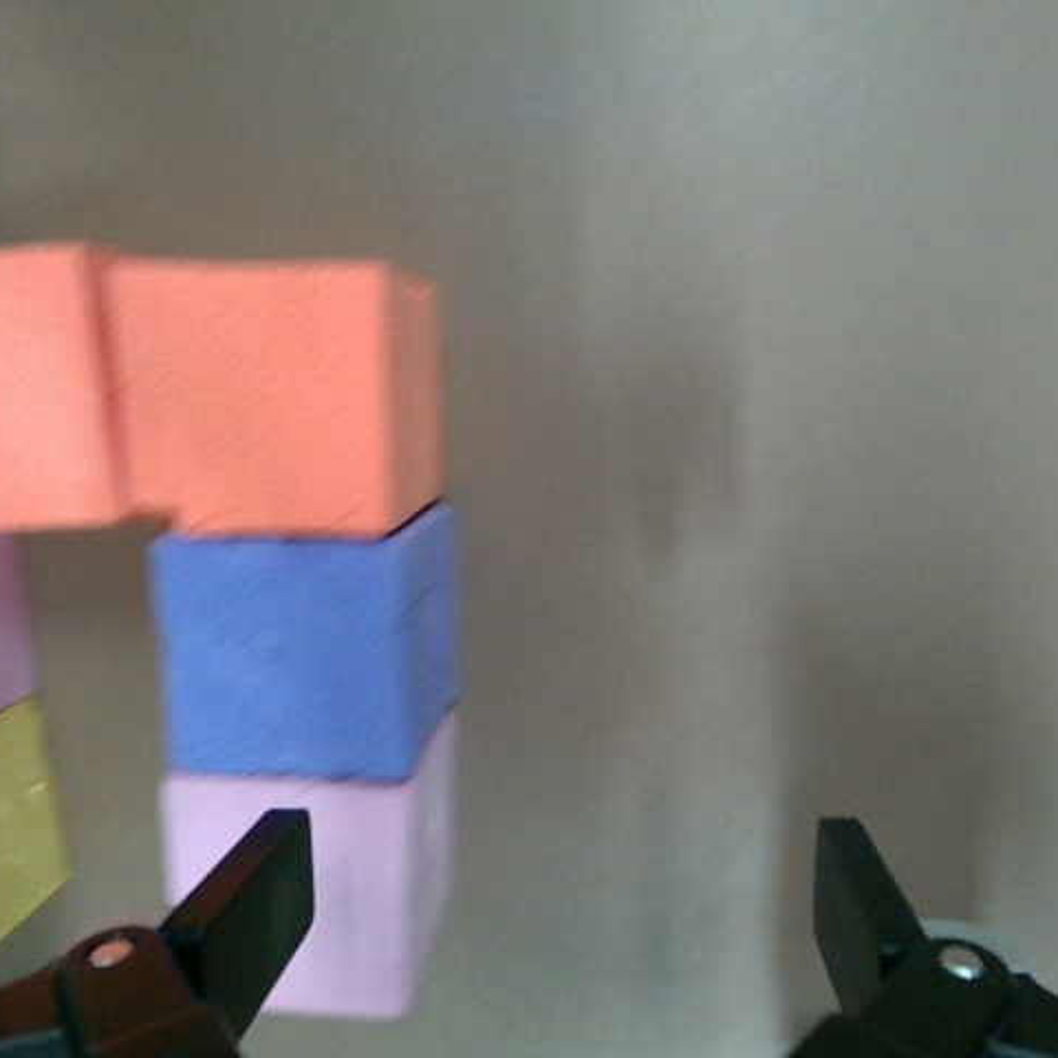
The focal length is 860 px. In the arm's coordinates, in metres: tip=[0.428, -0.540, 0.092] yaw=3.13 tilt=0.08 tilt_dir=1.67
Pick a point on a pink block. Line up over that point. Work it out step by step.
Pink block: pixel (362, 884)
Where the gripper would land: (582, 687)
Error right in the picture ≈ -0.052 m
Error up in the picture ≈ -0.027 m
Picture right, in the arm's axes = (cos(yaw), sin(yaw)) = (cos(3.13), sin(3.13)) = (-1.000, 0.012)
Picture up, in the arm's axes = (-sin(yaw), cos(yaw)) = (-0.012, -1.000)
Move = error right × picture right + error up × picture up = -0.052 × (-1.000, 0.012) + (-0.027) × (-0.012, -1.000) = (0.052, 0.026) m
Target = tip + move = (0.428, -0.540) + (0.052, 0.026) = (0.480, -0.514) m
Distance to move = √(0.052² + 0.026²) = 0.058 m
Lined up to begin with (within 0.02 m)? 0.058 ≥ 0.02, so no
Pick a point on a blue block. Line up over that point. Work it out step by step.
Blue block: pixel (303, 640)
Where the gripper would land: (582, 687)
Error right in the picture ≈ -0.062 m
Error up in the picture ≈ 0.033 m
Picture right, in the arm's axes = (cos(yaw), sin(yaw)) = (cos(3.13), sin(3.13)) = (-1.000, 0.012)
Picture up, in the arm's axes = (-sin(yaw), cos(yaw)) = (-0.012, -1.000)
Move = error right × picture right + error up × picture up = -0.062 × (-1.000, 0.012) + 0.033 × (-0.012, -1.000) = (0.062, -0.034) m
Target = tip + move = (0.428, -0.540) + (0.062, -0.034) = (0.490, -0.574) m
Distance to move = √(0.062² + (-0.034)²) = 0.071 m
Lined up to begin with (within 0.02 m)? 0.071 ≥ 0.02, so no
